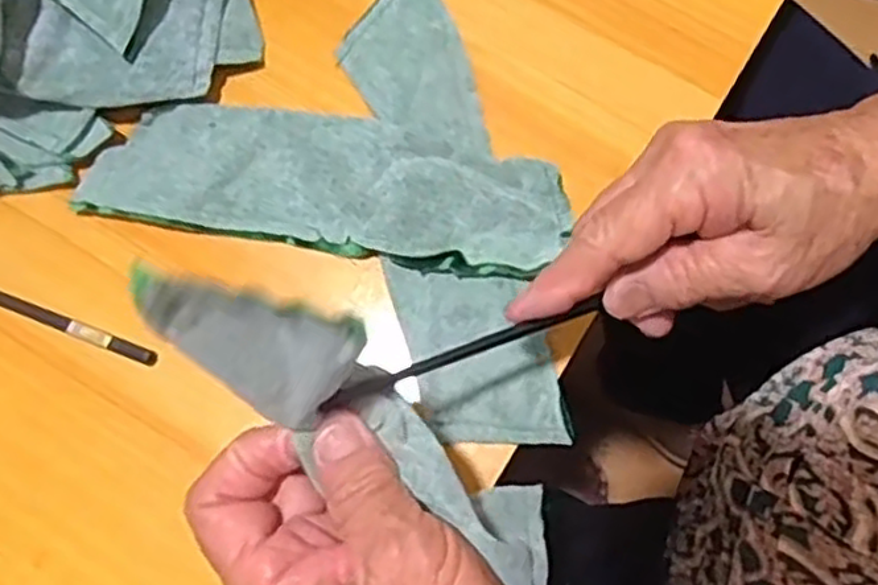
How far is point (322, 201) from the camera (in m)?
0.384
